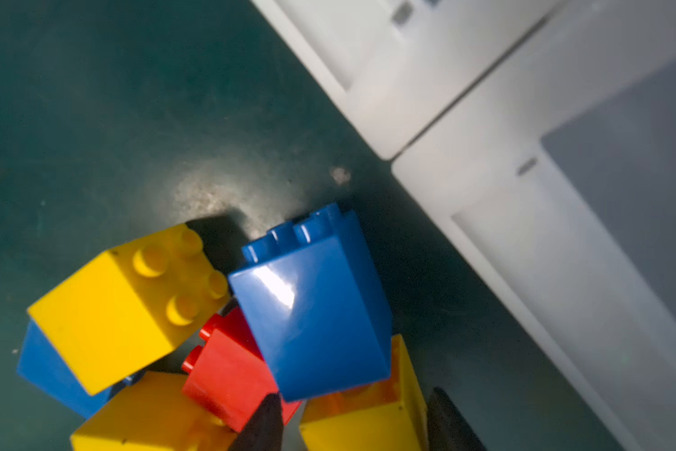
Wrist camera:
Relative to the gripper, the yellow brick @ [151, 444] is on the left.
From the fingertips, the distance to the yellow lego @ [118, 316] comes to 2.9 inches.
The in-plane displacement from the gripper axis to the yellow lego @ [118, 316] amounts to 2.6 inches left and 1.1 inches up.
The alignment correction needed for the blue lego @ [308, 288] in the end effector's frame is 0.4 inches left and 1.6 inches up.
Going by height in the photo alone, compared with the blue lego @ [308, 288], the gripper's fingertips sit lower.
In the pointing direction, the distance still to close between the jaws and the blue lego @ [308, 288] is 0.2 inches.
